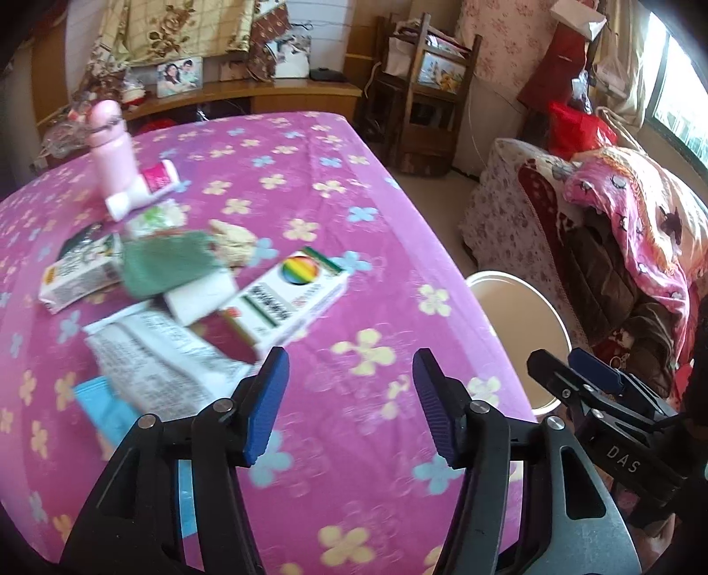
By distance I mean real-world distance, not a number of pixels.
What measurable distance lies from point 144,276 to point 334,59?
1667 mm

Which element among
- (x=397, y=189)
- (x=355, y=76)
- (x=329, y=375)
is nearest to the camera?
(x=329, y=375)

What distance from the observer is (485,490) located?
4.4 centimetres

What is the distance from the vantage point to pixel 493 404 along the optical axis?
0.676 ft

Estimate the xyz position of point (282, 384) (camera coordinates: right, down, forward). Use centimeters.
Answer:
(-2.9, 4.0, 10.9)

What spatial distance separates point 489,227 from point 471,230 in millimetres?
111

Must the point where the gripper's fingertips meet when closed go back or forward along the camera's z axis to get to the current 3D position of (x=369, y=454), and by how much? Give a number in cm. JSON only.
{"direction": "forward", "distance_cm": 4.0}

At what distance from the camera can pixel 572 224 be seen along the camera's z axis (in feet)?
1.703

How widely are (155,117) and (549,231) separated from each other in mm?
1714

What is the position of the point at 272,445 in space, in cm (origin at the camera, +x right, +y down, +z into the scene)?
(-5.5, 11.0, 16.4)

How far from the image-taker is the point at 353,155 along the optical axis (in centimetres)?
45.4

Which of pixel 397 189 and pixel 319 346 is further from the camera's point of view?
pixel 397 189

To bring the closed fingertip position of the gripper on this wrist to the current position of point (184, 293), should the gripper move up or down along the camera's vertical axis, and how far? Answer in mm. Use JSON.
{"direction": "up", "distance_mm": 32}

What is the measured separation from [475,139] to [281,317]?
1625 millimetres

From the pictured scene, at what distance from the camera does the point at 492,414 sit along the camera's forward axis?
70 millimetres

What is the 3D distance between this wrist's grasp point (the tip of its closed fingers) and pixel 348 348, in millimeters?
93

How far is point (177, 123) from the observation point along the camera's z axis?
0.996 meters

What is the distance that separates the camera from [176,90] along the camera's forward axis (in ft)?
2.931

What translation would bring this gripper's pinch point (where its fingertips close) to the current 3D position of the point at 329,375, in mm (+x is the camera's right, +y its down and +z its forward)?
(-16, 32, 74)

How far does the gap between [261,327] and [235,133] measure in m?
0.487

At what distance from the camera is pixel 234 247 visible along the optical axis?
22.5 cm

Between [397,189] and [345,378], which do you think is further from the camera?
[397,189]

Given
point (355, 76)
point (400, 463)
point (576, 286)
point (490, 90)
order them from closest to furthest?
point (400, 463) < point (576, 286) < point (490, 90) < point (355, 76)

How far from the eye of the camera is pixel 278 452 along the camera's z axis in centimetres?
16.1

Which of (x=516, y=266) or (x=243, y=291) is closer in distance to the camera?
(x=243, y=291)

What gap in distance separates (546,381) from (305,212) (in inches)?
11.96

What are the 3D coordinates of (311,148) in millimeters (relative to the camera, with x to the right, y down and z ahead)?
(-71, -258, 449)
